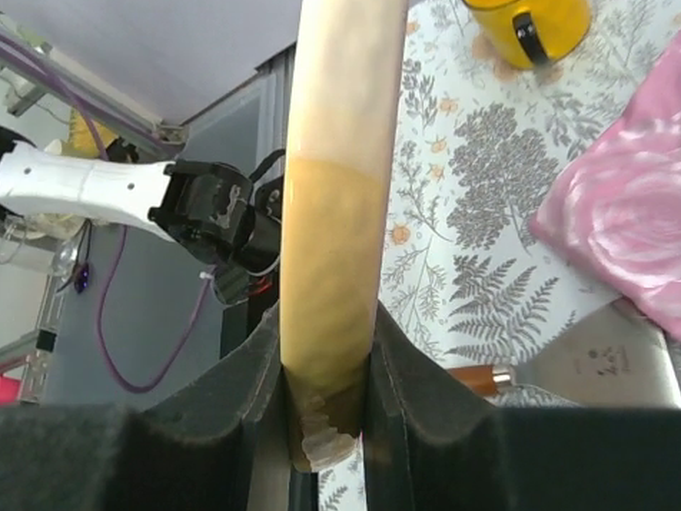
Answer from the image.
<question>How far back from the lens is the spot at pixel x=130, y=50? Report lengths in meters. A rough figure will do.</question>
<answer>0.75 m</answer>
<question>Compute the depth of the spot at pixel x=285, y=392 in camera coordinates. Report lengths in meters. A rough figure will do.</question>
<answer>0.08 m</answer>
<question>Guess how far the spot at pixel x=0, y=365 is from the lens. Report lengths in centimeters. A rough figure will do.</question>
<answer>91 cm</answer>
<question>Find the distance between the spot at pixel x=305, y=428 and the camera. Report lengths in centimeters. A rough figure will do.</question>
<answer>10 cm</answer>
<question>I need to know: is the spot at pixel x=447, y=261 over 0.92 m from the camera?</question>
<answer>no</answer>
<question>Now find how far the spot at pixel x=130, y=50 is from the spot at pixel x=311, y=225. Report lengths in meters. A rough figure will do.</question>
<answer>0.76 m</answer>
